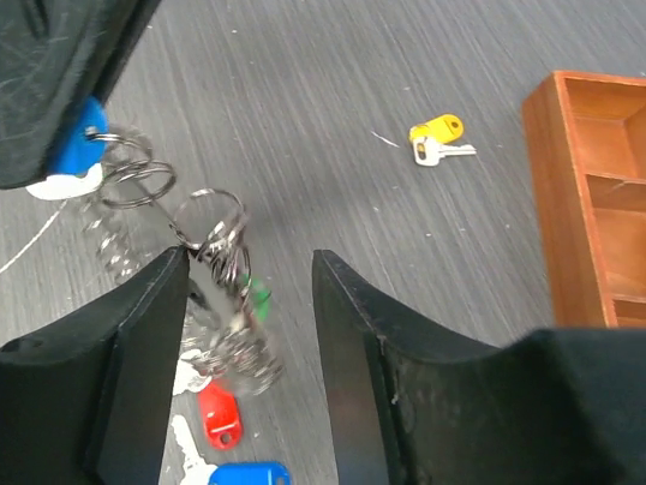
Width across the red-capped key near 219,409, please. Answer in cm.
2.3 centimetres

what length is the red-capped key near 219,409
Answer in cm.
3.9 centimetres

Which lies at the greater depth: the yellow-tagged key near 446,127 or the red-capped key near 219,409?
the yellow-tagged key

